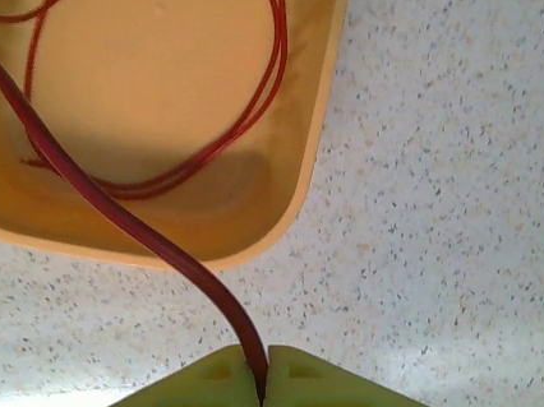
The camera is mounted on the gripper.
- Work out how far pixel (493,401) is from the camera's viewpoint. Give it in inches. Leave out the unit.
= 12.8
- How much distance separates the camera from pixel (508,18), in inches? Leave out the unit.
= 11.7
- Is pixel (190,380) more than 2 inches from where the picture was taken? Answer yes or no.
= yes
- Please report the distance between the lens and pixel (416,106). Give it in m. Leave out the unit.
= 0.293
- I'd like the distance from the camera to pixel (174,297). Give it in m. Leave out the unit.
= 0.281
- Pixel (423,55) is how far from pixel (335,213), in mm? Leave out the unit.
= 105
